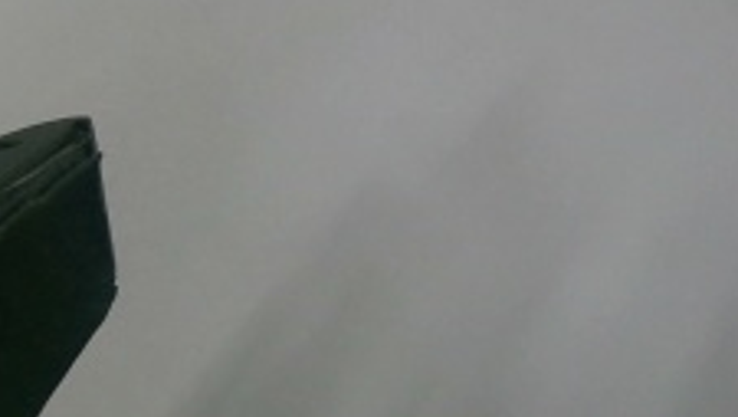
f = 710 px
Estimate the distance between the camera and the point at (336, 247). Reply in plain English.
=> Measured from the camera, the point at (336, 247) is 0.159m away.
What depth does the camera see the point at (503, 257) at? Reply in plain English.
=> The depth of the point at (503, 257) is 0.159m.
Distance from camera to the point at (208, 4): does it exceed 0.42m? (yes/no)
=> No.
